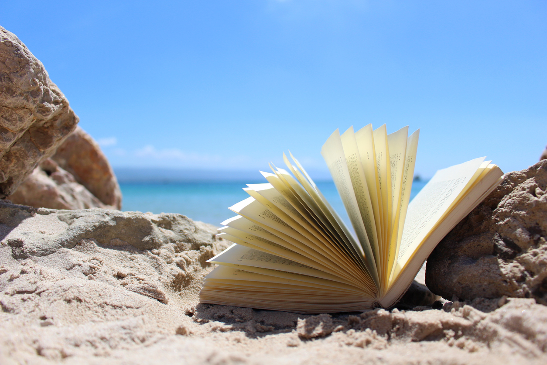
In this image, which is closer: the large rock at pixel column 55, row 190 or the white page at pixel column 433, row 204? Pretty sure it's the white page.
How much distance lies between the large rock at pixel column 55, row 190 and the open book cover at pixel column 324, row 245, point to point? 498 mm or so.
